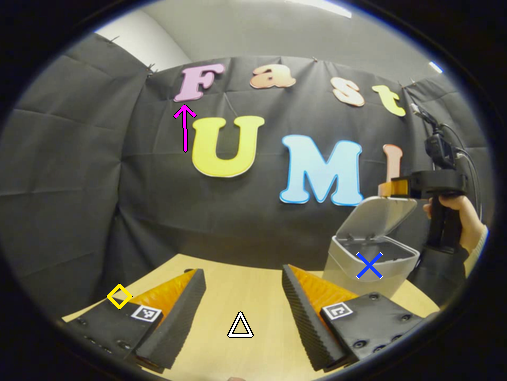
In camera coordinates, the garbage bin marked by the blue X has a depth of 9.8 inches.
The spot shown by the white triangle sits 14.2 inches from the camera.
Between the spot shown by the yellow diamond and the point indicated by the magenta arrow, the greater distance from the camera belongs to the point indicated by the magenta arrow.
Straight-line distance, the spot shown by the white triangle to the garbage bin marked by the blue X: 16.3 inches.
